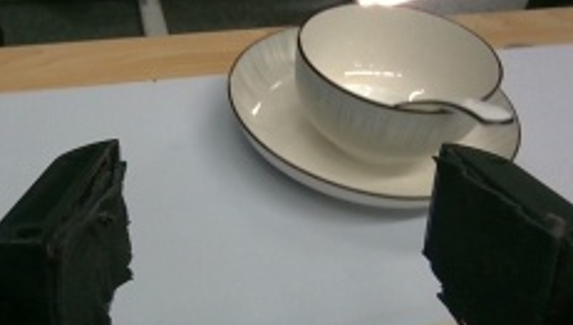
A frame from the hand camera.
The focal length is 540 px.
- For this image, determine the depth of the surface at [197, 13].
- In this image, the depth of the surface at [197, 13] is roughly 177 cm.
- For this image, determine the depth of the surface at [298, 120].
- In this image, the depth of the surface at [298, 120] is roughly 35 cm.
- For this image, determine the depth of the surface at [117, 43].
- In this image, the depth of the surface at [117, 43] is roughly 45 cm.
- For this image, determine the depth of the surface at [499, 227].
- In this image, the depth of the surface at [499, 227] is roughly 9 cm.
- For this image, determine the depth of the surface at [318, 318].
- In this image, the depth of the surface at [318, 318] is roughly 26 cm.
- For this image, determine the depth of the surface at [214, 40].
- In this image, the depth of the surface at [214, 40] is roughly 47 cm.
